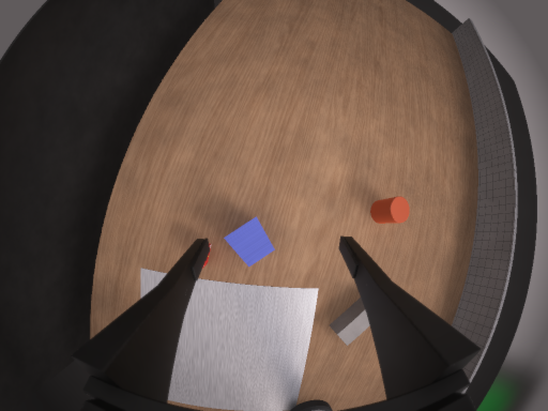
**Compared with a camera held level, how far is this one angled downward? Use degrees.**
81

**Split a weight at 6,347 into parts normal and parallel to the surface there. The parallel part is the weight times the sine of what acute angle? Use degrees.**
90

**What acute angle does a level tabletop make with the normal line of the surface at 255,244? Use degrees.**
42

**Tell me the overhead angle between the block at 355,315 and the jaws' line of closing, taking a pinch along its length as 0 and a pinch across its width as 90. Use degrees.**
37

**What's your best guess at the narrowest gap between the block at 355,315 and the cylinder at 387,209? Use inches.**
4.7

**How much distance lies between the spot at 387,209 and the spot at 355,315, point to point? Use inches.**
6.5

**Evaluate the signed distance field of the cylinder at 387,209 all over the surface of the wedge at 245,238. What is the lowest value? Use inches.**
6.5

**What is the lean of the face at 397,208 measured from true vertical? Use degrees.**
89

